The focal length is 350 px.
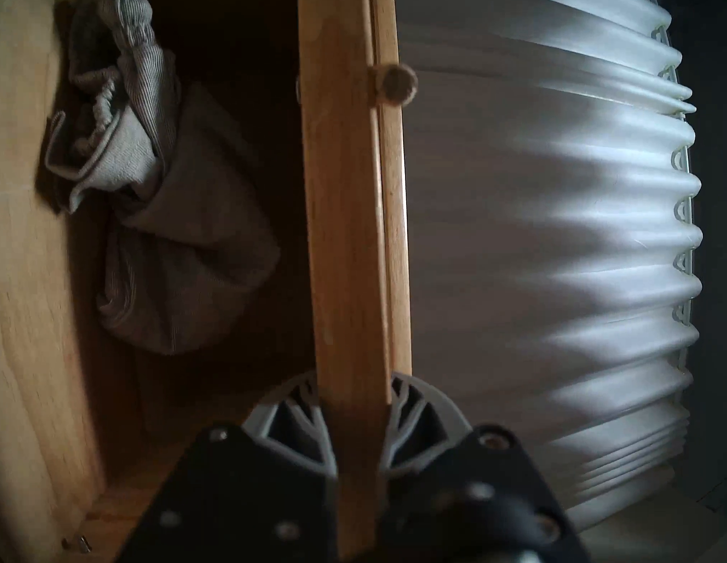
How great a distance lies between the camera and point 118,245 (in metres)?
0.22

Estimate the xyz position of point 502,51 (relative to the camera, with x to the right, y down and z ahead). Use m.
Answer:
(0.461, -0.756, 1.048)

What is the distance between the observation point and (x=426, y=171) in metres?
1.04

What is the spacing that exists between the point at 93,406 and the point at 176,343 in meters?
0.07

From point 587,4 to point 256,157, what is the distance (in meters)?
1.61

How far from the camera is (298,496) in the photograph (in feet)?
0.20

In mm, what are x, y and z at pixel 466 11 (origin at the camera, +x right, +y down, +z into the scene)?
(335, -868, 999)

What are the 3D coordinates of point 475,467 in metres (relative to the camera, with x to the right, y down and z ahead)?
(0.022, 0.037, 0.066)

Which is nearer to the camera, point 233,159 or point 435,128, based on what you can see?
point 233,159

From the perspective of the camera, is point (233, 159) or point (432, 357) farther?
point (432, 357)

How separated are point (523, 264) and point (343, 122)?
1222 mm

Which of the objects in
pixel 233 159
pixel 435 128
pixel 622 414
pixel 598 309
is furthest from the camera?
pixel 622 414

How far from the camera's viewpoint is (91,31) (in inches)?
6.53

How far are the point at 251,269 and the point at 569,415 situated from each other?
145.9 cm

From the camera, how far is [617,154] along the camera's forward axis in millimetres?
1231

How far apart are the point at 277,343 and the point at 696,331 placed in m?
2.00

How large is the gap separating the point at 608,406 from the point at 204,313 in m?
1.64

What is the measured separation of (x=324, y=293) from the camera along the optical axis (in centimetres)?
8.8

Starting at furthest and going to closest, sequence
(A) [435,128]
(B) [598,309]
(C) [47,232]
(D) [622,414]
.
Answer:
(D) [622,414], (B) [598,309], (A) [435,128], (C) [47,232]

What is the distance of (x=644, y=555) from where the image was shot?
3.935 ft

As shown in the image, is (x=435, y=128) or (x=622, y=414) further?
(x=622, y=414)

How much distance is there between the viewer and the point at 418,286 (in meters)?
1.07

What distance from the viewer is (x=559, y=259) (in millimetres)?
1210
